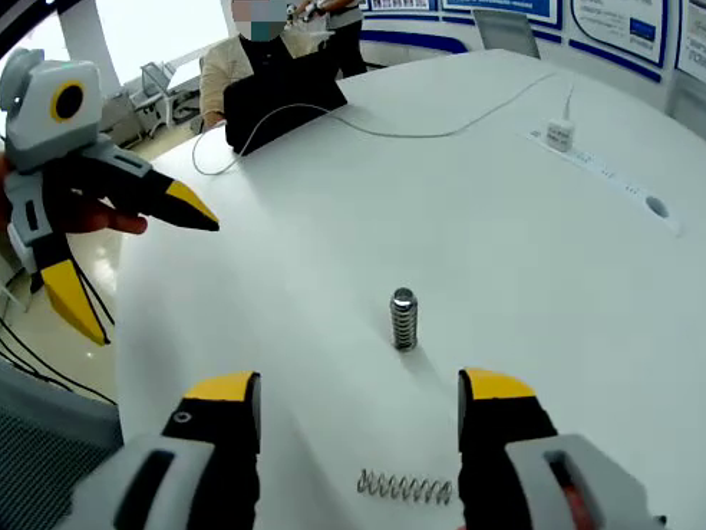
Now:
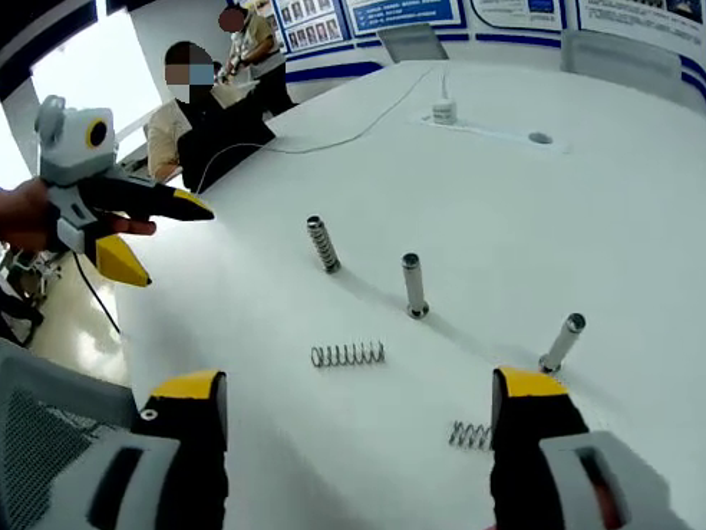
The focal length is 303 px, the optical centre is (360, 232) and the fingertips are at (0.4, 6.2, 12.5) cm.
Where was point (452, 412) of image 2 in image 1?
out of view
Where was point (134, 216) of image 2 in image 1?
[119, 207]
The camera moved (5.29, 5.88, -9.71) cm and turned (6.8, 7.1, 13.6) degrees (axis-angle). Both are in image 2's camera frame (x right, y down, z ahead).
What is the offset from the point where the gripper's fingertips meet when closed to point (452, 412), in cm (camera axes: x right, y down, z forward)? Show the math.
In image 1: out of view, so can't triangulate
Depth by eye ≈ 16.0 cm
Right of the camera ≈ 5.8 cm
Down from the camera ≈ 11.4 cm
Offset = (right, down, depth) - fingertips = (5.8, 11.4, 16.0) - (0.4, 6.2, 12.5) = (5.4, 5.2, 3.5) cm
If I closed now, would that point be between the fingertips? no
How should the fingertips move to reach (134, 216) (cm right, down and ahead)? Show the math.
In image 1: (119, 207)
Lens distortion: too large to triangulate
Depth by eye ≈ 24.1 cm
Right of the camera ≈ -22.6 cm
Down from the camera ≈ -1.6 cm
Offset = (right, down, depth) - fingertips = (-22.6, -1.6, 24.1) - (0.4, 6.2, 12.5) = (-23.0, -7.8, 11.6) cm
If I closed now, would that point be between the fingertips? no
